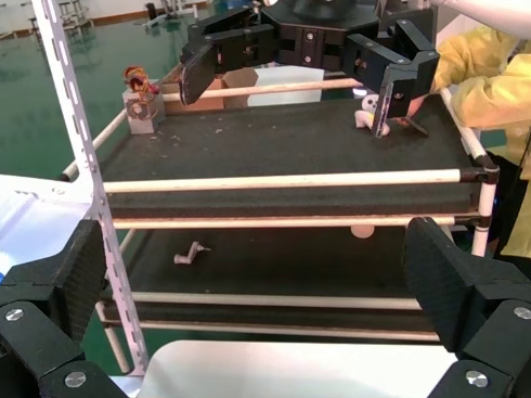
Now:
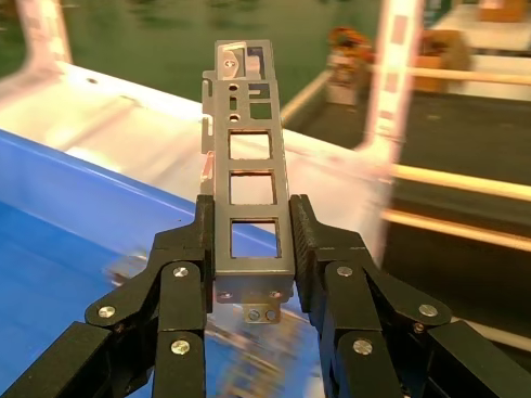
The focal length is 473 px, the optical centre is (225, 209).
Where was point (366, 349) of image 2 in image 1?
on the gripper
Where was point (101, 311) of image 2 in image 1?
on the gripper
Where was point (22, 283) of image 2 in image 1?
out of view
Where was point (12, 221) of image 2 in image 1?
out of view
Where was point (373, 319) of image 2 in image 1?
on the gripper
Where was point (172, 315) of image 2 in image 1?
on the gripper
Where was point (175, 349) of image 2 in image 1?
on the gripper
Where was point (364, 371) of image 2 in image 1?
on the gripper
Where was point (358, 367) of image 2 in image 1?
on the gripper
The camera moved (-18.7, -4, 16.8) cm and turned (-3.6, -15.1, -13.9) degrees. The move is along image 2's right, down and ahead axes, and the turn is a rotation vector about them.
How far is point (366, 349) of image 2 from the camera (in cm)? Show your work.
Match in image 1: it moves with the camera, so can't triangulate
Depth ~ 9.3 cm
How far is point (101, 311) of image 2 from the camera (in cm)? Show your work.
Match in image 1: it moves with the camera, so can't triangulate
Depth ~ 10.7 cm
